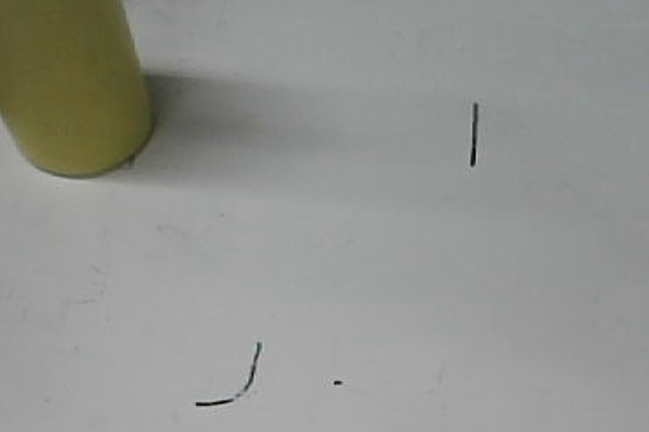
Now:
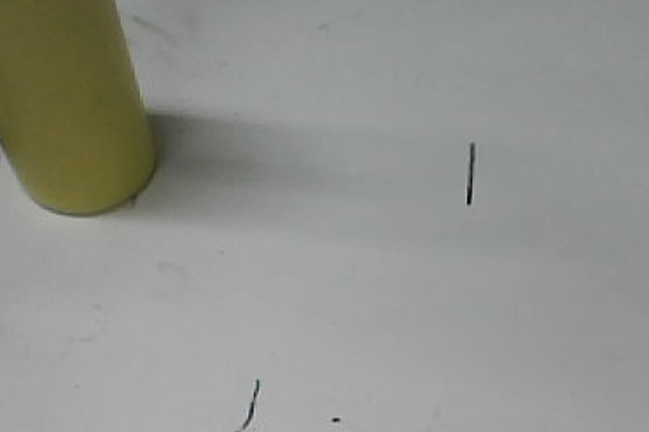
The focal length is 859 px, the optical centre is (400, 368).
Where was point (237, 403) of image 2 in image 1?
[237, 365]
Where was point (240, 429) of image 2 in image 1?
[241, 391]
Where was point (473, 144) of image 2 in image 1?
[476, 104]
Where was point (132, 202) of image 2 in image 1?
[129, 163]
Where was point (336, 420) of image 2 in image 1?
[338, 383]
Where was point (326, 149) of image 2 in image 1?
[326, 110]
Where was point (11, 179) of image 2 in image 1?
[6, 140]
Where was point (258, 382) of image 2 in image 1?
[259, 344]
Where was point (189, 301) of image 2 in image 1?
[188, 264]
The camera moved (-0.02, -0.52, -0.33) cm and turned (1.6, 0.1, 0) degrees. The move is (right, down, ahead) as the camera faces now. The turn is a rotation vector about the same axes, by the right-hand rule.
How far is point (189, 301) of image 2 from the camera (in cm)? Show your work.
Same point in image 1: (188, 264)
Lens distortion: small
Corrected for the turn = (188, 264) rotated by (-1.6, -0.1, 0) degrees = (187, 288)
Parallax in y = 288 - 301 = -13 px
Pixels from centre = 288 - 368 = -80 px
Depth = (focal length * move down - pixels from centre * move ahead) / parallax = (859 * (-0.52) - (-80) * (-0.33)) / (-13) = (-446.68 - 26.4) / (-13) = -473.08 / (-13) = 36.4 cm
